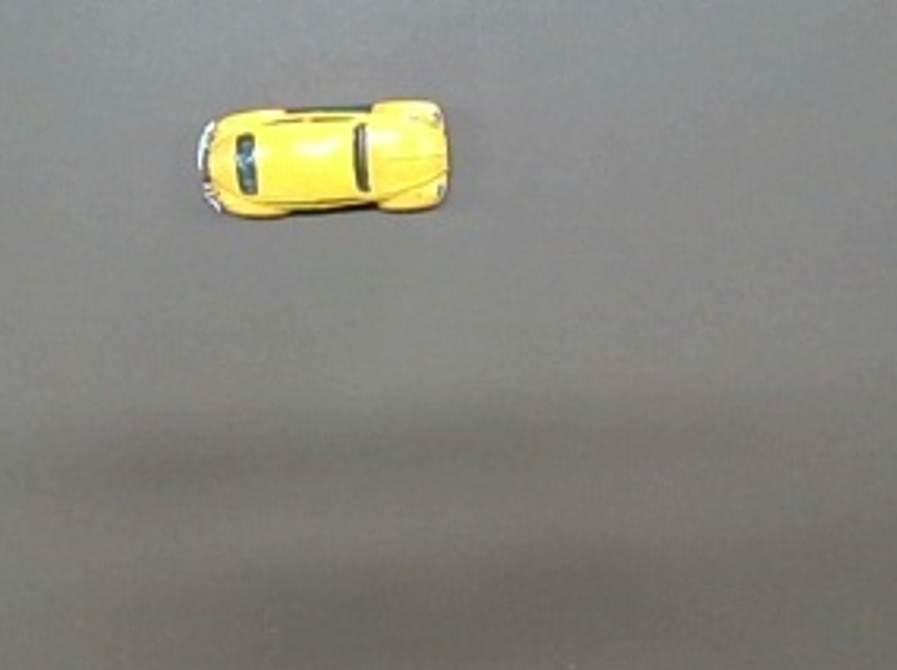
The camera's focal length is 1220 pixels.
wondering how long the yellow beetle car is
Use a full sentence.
In real life, the yellow beetle car is about 4.3 inches long.
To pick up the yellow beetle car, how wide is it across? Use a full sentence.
The yellow beetle car has a width of 1.7 inches.
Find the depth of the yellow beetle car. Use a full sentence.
From where the picture was taken, the yellow beetle car is about 20.7 inches away.
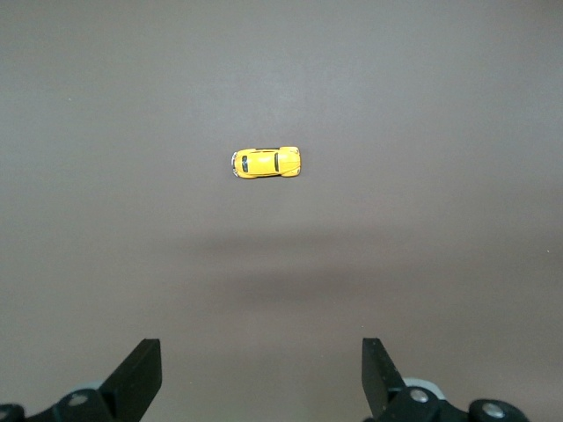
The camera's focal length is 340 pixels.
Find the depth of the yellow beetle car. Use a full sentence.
From where the picture was taken, the yellow beetle car is about 21.0 inches away.
